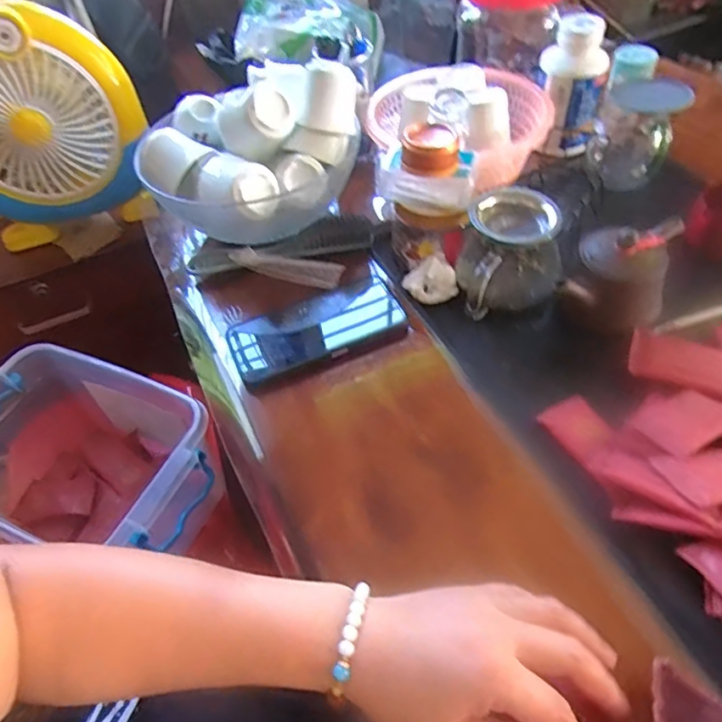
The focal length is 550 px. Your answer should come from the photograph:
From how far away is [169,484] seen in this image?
52.0 cm

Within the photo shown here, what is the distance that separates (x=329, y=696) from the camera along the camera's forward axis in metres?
0.29

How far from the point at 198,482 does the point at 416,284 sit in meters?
0.30

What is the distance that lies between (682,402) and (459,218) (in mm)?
258

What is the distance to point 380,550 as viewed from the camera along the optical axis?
392 mm

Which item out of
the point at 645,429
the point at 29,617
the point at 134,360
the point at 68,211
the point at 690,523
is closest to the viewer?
the point at 29,617

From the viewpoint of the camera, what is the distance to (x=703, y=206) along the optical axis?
0.55 m

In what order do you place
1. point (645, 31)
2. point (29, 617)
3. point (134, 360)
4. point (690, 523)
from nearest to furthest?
point (29, 617) < point (690, 523) < point (134, 360) < point (645, 31)

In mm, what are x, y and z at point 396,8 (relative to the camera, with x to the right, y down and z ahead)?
(78, -776, 1199)

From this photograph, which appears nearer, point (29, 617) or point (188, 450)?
point (29, 617)

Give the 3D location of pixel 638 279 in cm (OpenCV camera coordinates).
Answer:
(24.1, -7.1, 47.4)

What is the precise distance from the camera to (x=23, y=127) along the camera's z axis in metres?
0.62

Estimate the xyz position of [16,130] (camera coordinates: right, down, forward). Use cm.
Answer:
(-38.8, -26.0, 61.4)

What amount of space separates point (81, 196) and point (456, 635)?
67.8 cm

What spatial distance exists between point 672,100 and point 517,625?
1.872 ft

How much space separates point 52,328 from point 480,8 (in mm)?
695

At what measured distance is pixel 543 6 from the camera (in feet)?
2.15

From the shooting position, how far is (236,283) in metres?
0.57

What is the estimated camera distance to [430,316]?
21.09 inches

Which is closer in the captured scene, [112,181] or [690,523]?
[690,523]

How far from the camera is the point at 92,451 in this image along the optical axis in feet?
2.23

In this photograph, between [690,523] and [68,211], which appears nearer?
[690,523]

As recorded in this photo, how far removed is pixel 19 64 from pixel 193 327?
1.093 ft
